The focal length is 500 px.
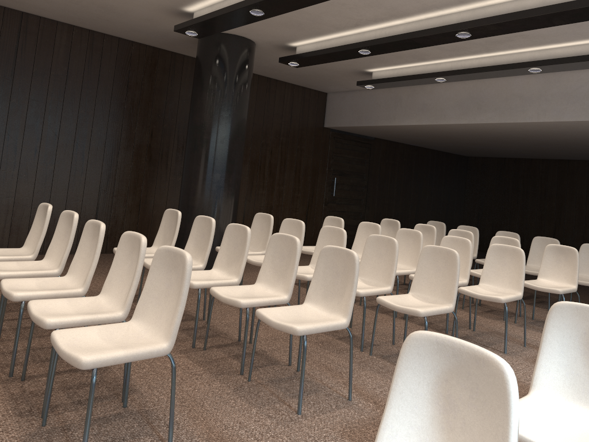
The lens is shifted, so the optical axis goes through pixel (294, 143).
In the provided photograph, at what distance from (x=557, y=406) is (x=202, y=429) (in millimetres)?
1689

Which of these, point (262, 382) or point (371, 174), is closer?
point (262, 382)

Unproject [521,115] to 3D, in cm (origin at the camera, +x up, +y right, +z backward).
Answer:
(39, 321, -711)

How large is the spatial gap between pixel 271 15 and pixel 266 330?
2.96 metres

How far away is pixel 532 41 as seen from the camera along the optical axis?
570 centimetres

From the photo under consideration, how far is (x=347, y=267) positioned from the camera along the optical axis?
3.35 m

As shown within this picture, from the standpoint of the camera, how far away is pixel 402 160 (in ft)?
38.7

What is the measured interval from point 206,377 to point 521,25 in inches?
154

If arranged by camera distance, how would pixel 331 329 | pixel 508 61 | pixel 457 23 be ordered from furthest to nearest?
1. pixel 508 61
2. pixel 457 23
3. pixel 331 329

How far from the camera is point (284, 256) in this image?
3899 mm

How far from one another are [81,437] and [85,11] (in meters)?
5.21

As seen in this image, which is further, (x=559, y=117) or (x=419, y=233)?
(x=559, y=117)

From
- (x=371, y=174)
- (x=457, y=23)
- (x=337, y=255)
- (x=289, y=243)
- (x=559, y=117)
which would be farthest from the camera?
(x=371, y=174)

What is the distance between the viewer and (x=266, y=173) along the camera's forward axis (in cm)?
920

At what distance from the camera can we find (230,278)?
13.5 feet

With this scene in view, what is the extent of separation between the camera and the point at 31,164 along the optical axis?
6661 mm

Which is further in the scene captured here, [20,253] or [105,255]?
[105,255]

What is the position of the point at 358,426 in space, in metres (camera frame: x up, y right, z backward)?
(-1.57, 0.35, -2.79)

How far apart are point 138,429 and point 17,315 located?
2159mm

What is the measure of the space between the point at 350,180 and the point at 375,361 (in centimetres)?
689

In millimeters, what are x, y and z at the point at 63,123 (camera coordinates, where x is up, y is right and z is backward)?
(269, -3167, -6913)

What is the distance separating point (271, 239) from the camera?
4005 mm

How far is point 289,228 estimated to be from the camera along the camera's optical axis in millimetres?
5631
